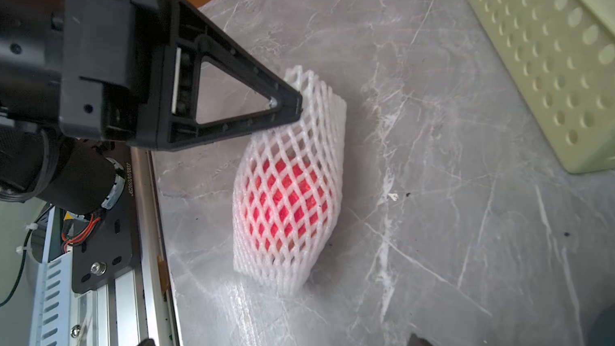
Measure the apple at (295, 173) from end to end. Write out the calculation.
Physical size ~ 13.1 cm
Edge pixels: (254, 278), (329, 87)
Size in pixels = sqrt((329 - 254)**2 + (278 - 87)**2) = 205 px
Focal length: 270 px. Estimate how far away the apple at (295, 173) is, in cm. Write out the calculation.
Distance from the camera = focal length * physical size / size in pixels = 270 * 13.1 / 205 = 17.3 cm
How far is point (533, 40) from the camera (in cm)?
18.8
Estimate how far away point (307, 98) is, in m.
0.176
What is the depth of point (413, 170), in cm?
21.9
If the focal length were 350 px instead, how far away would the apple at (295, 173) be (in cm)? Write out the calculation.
Distance from the camera = focal length * physical size / size in pixels = 350 * 13.1 / 205 = 22.4 cm
